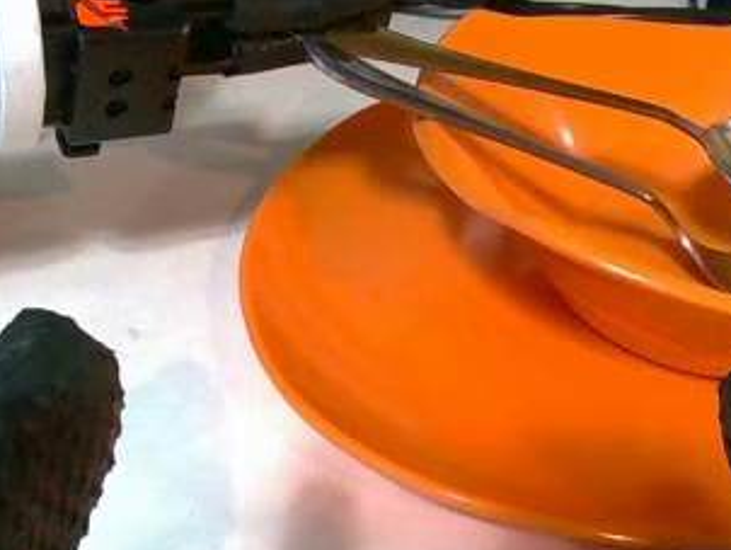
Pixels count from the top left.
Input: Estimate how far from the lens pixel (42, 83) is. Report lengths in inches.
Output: 9 inches.
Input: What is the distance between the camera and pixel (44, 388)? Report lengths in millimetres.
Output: Maybe 84 millimetres.
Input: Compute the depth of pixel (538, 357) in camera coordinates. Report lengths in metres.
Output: About 0.27 metres.
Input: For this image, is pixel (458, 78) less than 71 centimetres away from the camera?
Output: yes
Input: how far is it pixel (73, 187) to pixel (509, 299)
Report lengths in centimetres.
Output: About 16 centimetres apart.
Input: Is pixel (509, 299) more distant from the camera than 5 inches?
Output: yes
